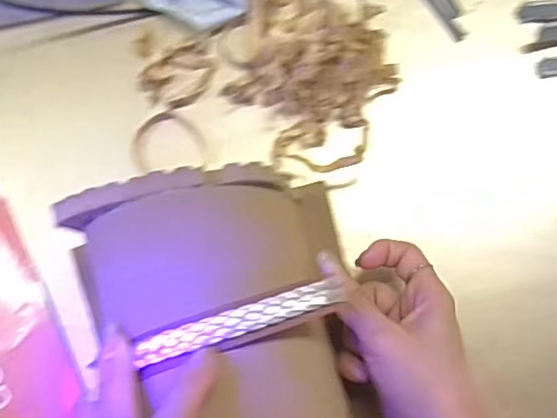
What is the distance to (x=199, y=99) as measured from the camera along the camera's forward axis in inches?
16.24

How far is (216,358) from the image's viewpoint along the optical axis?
0.868 ft

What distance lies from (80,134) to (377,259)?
0.693 feet

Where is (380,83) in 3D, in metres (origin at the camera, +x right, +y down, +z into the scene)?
(0.071, -0.085, 0.400)

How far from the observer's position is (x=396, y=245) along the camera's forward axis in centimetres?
35.0

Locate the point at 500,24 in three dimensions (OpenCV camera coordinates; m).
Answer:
(0.162, -0.134, 0.416)

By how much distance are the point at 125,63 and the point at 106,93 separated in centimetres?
2.4

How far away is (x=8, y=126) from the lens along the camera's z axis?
412mm

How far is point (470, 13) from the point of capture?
1.369 ft

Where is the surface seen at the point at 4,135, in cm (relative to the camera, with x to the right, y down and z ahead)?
(-17.2, -4.6, 41.1)

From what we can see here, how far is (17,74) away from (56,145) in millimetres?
56

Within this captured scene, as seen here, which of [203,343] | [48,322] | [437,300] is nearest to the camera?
[203,343]

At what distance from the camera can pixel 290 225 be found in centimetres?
36.2

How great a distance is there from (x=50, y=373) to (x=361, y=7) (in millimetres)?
308

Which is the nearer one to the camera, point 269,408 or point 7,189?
point 269,408

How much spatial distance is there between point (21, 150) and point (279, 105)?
0.168 meters

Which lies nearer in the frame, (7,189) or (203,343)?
(203,343)

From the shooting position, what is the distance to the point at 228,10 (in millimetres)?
415

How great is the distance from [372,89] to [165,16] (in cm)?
14.7

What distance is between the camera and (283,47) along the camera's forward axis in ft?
1.250

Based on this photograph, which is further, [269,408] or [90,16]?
[90,16]

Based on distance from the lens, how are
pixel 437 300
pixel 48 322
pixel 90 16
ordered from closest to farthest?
pixel 437 300 → pixel 48 322 → pixel 90 16

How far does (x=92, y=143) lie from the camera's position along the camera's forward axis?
408mm
